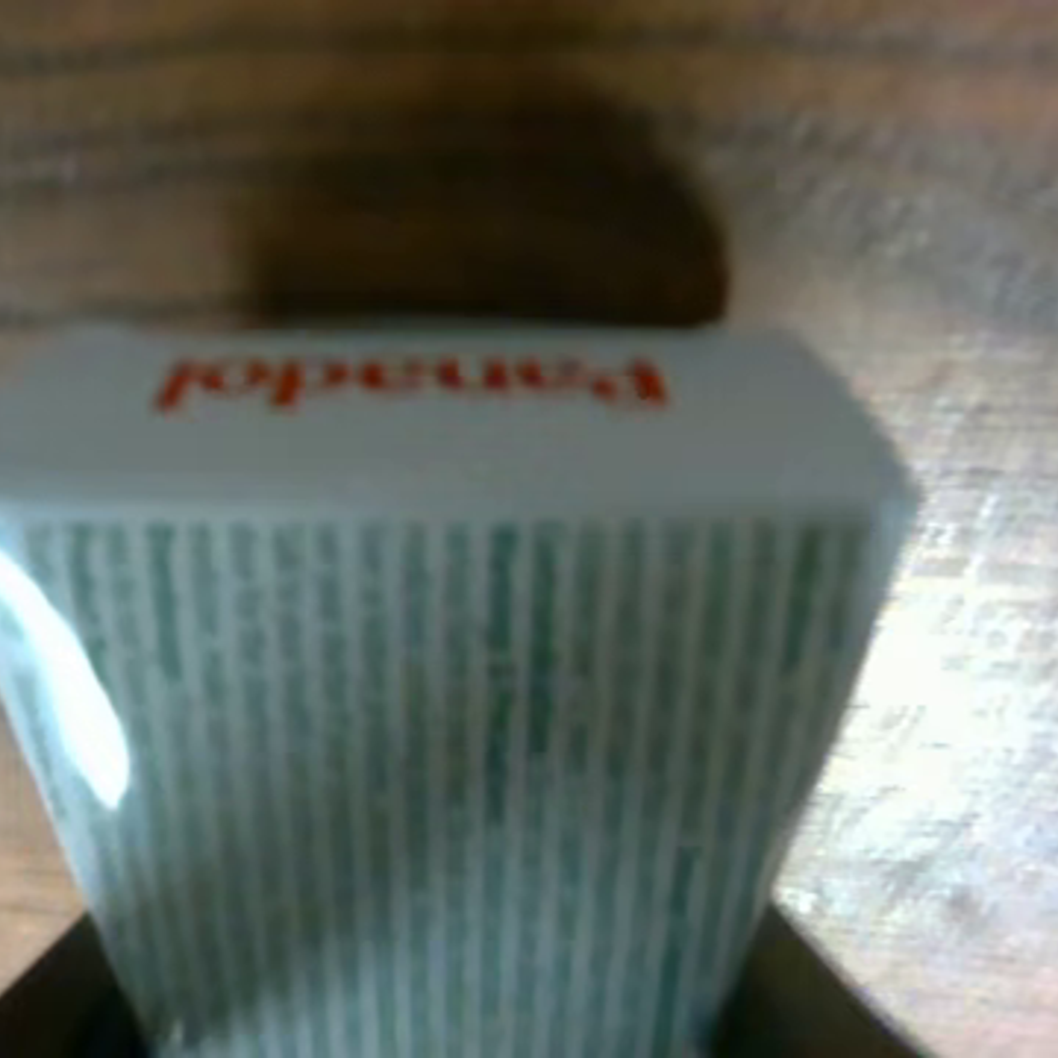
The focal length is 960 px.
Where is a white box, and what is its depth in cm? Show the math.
Pixel: (421, 589)
Edges: (1, 693), (847, 693)
Size in pixels = 847 − 1 = 846 px
Real size ≈ 4.8 cm
Distance from the camera = focal length × real size ÷ size in pixels = 960 × 4.8 ÷ 846 = 5.4 cm
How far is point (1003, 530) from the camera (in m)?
0.076
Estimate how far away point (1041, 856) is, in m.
0.091
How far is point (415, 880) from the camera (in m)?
0.060
